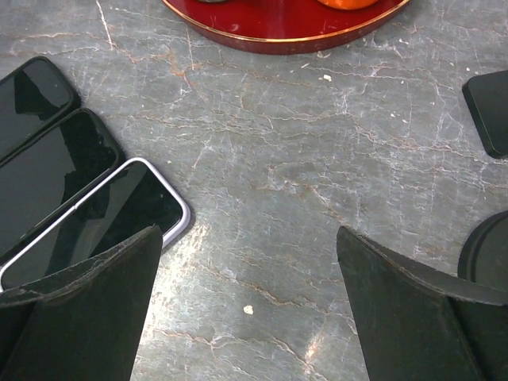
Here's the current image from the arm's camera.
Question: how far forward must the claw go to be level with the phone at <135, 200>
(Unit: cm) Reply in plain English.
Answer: I'd say 7.4cm.

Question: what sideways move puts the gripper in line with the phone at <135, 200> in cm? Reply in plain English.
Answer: 9.1cm left, more or less.

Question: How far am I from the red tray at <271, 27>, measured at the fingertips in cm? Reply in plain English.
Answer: Estimated at 22.0cm.

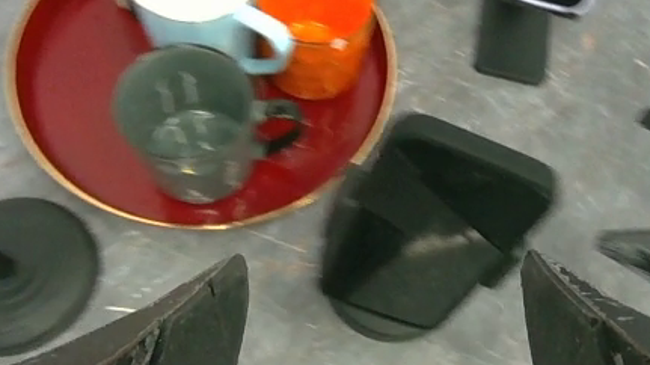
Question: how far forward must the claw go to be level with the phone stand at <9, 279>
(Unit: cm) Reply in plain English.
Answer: I'd say 12.8cm.

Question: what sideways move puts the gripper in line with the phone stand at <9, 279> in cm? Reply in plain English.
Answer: 25.7cm left, more or less.

